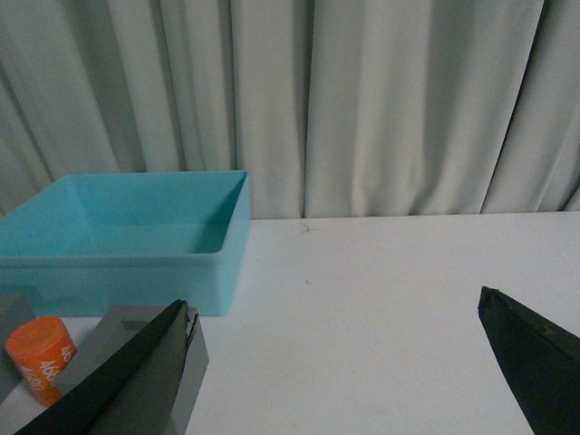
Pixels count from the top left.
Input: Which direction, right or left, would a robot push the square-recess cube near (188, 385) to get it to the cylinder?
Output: left
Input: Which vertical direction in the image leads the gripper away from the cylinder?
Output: up
